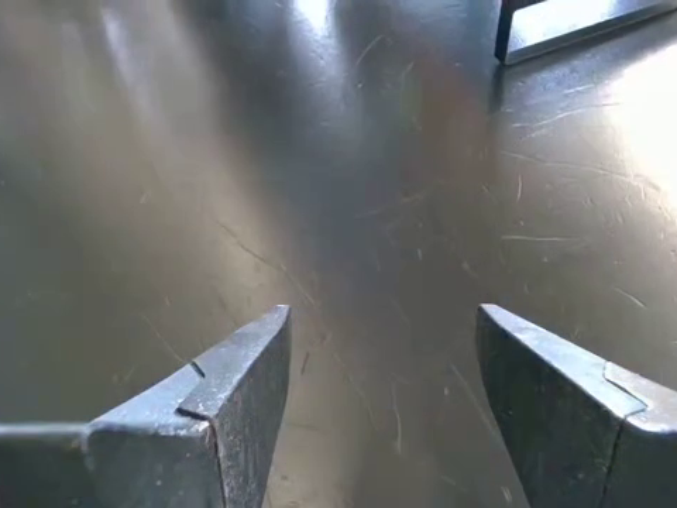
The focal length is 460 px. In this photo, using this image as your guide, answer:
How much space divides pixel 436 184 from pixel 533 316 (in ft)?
0.27

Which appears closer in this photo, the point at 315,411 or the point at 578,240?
the point at 315,411

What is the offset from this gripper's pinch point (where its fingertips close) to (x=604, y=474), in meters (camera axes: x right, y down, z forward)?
(0.023, 0.012, -0.047)

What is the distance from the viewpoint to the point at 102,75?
0.35m

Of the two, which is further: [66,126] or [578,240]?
[66,126]

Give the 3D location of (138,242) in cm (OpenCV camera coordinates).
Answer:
(-10.1, -0.6, 23.5)

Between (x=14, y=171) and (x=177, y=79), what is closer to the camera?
(x=14, y=171)

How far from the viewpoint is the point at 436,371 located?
0.17 metres

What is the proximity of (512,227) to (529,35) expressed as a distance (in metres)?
0.16

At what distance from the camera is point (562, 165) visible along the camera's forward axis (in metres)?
0.22

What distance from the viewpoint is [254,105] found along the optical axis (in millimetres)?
297

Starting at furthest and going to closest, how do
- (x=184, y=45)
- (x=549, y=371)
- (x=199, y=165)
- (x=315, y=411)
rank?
(x=184, y=45) → (x=199, y=165) → (x=315, y=411) → (x=549, y=371)

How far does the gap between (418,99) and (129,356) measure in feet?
0.68

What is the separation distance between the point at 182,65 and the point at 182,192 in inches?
5.65

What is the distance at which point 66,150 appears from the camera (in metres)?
0.30

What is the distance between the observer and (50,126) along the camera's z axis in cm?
31.7

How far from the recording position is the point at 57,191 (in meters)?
0.27

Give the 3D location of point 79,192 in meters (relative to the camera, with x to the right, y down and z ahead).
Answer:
(-0.149, -0.035, 0.267)

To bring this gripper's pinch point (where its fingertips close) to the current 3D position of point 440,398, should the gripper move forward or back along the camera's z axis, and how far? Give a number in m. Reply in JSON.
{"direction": "forward", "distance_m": 0.053}

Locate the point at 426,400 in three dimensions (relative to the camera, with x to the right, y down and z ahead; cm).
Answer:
(3.1, 5.2, 16.2)

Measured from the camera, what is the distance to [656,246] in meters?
0.19

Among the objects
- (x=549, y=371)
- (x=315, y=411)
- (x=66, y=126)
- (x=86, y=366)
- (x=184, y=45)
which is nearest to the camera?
(x=549, y=371)

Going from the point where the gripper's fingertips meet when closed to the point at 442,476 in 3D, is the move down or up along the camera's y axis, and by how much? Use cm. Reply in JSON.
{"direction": "down", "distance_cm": 5.3}

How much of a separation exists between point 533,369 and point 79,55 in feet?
1.41

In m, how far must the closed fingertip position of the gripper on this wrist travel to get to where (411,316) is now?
0.08

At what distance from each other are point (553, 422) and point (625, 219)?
160 mm

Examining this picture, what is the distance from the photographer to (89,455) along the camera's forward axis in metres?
0.04
